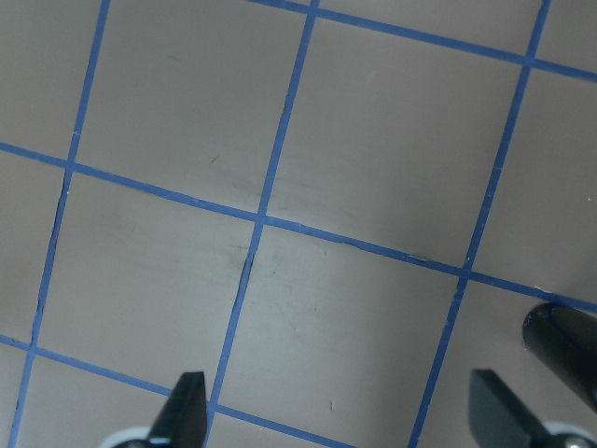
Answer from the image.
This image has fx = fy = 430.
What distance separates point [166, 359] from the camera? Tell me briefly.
The range from the camera to point [166, 359] is 20.8 inches.
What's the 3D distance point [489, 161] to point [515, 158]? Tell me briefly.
The distance from point [489, 161] to point [515, 158] is 1.1 inches.
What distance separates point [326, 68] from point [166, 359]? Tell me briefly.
A straight line from point [326, 68] to point [166, 359] would be 15.5 inches long.
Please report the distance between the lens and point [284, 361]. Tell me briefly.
Point [284, 361] sits 20.2 inches from the camera.
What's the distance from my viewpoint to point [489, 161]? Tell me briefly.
In camera coordinates, point [489, 161] has a depth of 18.7 inches.
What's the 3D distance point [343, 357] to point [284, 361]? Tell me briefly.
Between point [343, 357] and point [284, 361], the distance is 2.8 inches.
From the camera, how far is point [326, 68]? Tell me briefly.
The range from the camera to point [326, 68] is 19.1 inches.
